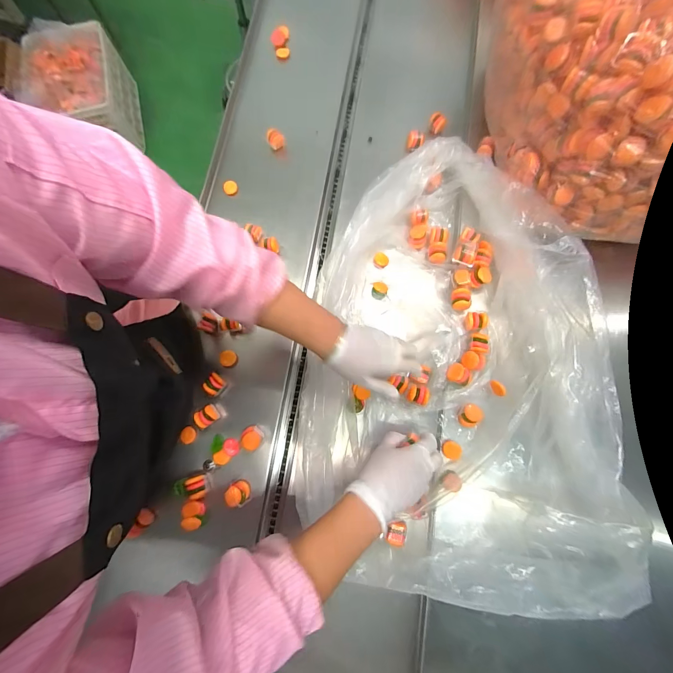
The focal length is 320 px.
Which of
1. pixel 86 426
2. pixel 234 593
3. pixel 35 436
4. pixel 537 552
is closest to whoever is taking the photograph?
pixel 35 436

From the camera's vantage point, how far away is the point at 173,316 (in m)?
0.62

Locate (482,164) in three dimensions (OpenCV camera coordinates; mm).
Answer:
(251, -295, 541)

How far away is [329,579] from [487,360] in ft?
1.23

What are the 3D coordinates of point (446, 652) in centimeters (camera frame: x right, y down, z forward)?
(27.3, 78.5, 78.4)

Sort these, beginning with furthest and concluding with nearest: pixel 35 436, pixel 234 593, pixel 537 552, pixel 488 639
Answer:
pixel 488 639 > pixel 537 552 > pixel 234 593 > pixel 35 436

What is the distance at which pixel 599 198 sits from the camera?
446 mm

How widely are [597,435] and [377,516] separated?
1.086 feet

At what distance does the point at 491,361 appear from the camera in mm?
512

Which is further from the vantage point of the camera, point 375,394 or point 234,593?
point 375,394

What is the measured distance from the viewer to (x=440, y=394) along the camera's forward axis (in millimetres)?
513

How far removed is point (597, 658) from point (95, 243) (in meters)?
1.08

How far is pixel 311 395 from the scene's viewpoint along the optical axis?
0.52 meters

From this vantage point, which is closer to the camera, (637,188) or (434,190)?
(637,188)

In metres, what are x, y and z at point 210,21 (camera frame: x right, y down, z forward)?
(-0.696, -1.743, 1.748)

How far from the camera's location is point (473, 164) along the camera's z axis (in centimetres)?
55.0

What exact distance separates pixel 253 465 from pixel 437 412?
1.030ft

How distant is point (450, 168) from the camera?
572 millimetres

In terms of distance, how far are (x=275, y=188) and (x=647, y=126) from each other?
1.846ft

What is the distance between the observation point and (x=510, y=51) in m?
0.48

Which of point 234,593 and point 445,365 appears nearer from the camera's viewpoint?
point 234,593

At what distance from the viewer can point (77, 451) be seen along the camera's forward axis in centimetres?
22.9

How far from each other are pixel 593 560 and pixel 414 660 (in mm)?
584
